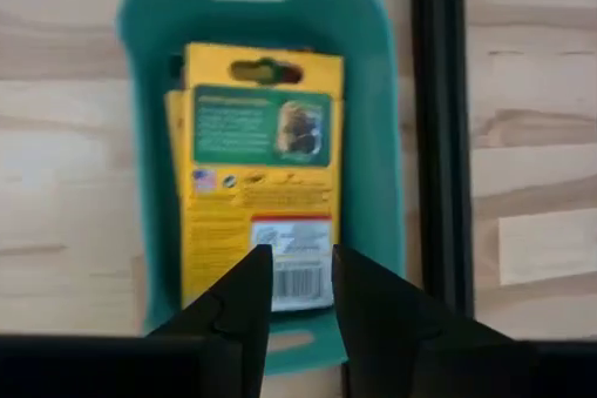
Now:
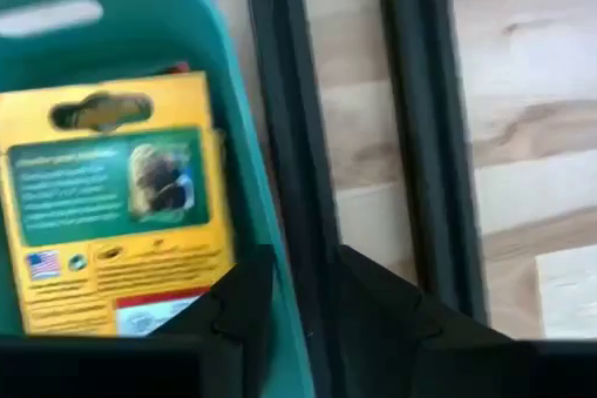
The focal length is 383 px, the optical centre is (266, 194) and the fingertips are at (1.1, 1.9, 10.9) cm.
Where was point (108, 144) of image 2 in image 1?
[267, 96]
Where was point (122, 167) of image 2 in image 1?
[274, 115]
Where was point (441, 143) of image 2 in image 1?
[452, 129]
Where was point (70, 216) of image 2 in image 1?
[231, 145]
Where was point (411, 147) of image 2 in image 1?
[429, 129]
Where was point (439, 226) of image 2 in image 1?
[445, 186]
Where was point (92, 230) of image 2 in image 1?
[245, 158]
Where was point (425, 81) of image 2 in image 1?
[444, 81]
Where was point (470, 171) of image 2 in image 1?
[469, 149]
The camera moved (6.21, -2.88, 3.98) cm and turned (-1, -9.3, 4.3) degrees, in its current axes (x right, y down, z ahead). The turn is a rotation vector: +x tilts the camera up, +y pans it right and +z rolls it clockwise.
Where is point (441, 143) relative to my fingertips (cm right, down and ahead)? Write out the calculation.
Match in image 1: (452, 129)
Lens distortion: small
Without the rotation = (452, 129) rotated by (1, 9.3, -4.3) degrees = (531, 98)
Shift in x = 531 − 441 = 90 px
Pixels from centre = 531 − 266 = 265 px
Depth = (focal length × move right − pixels from centre × move ahead) ÷ shift = (383 × 6.21 − 265 × 3.98) ÷ 90 = (2378.43 − 1054.7) ÷ 90 = 1323.73 ÷ 90 = 14.7 cm
Right of the camera = (x − centre x) × depth ÷ focal length = (441 − 266) × 14.7 ÷ 383 = 6.7 cm
Down from the camera = (y − centre y) × depth ÷ focal length = (143 − 194) × 14.7 ÷ 383 = -2.0 cm
From the fingertips = (right, down, depth) − fingertips = (6.7, -2.0, 14.7) − (1.1, 1.9, 10.9) = (5.6, -3.9, 3.8) cm
Would the fingertips close on that exact spot? no
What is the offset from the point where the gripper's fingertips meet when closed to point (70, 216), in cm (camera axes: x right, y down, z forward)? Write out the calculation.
Match in image 1: (231, 145)
Lens distortion: small
Without the rotation = (231, 145) rotated by (1, 9.3, -4.3) degrees = (289, 139)
Shift in x = 289 − 70 = 219 px
Pixels from centre = 289 − 266 = 23 px
Depth = (focal length × move right − pixels from centre × move ahead) ÷ shift = (383 × 6.21 − 23 × 3.98) ÷ 219 = (2378.43 − 91.54) ÷ 219 = 2286.89 ÷ 219 = 10.4 cm
Right of the camera = (x − centre x) × depth ÷ focal length = (70 − 266) × 10.4 ÷ 383 = -5.3 cm
Down from the camera = (y − centre y) × depth ÷ focal length = (216 − 194) × 10.4 ÷ 383 = 0.6 cm
From the fingertips = (right, down, depth) − fingertips = (-5.3, 0.6, 10.4) − (1.1, 1.9, 10.9) = (-6.4, -1.3, -0.5) cm
Would the fingertips close on that exact spot? no
